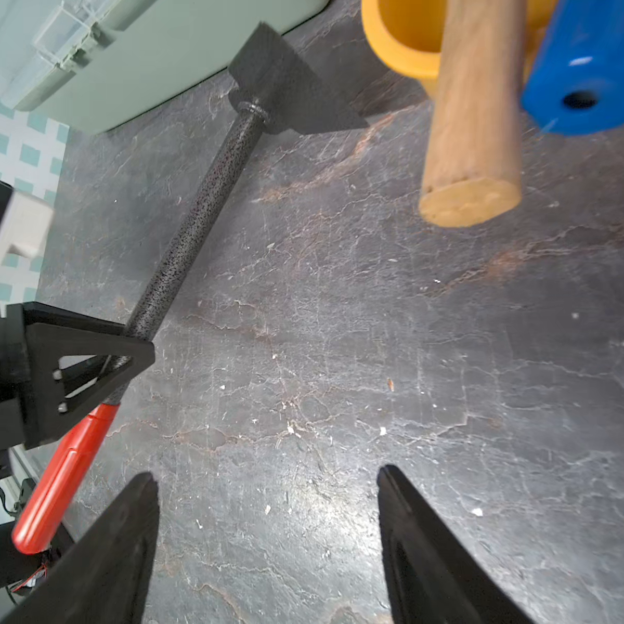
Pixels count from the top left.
the red handle at (x=70, y=469) left or right of hand = left
gripper advance needed to reach the red handle at (x=70, y=469) (meters) = 0.104
